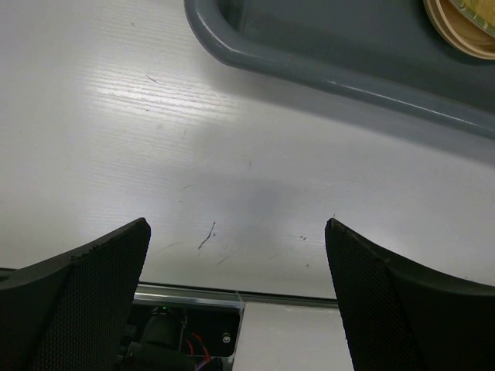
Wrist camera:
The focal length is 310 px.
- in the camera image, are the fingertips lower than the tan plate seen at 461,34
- Yes
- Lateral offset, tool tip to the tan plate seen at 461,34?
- Right 0.244 m
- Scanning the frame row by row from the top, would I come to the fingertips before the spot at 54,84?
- No
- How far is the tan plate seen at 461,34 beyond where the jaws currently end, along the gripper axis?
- 0.269 m
